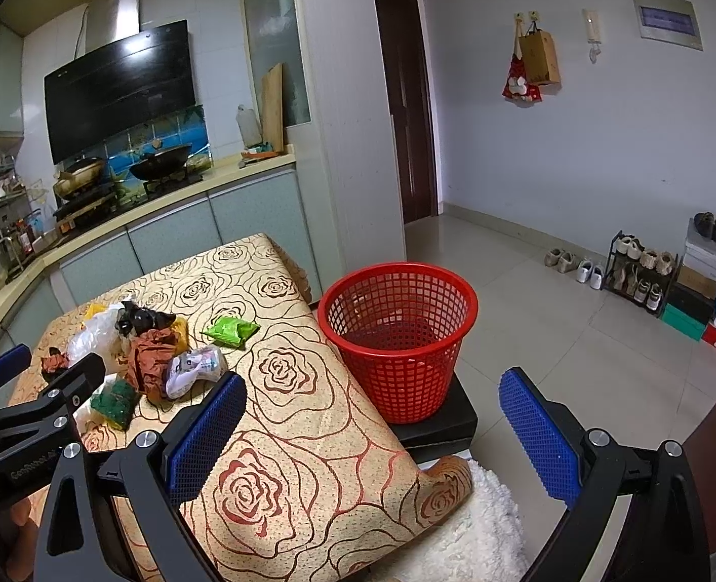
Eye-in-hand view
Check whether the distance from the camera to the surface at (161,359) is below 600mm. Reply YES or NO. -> YES
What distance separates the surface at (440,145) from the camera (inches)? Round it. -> 89in
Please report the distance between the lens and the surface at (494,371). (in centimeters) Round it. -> 108cm
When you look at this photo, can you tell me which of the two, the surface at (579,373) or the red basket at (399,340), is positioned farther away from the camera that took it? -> The surface at (579,373)
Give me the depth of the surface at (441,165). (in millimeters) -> 2351mm
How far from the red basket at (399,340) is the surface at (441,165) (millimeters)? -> 2214mm
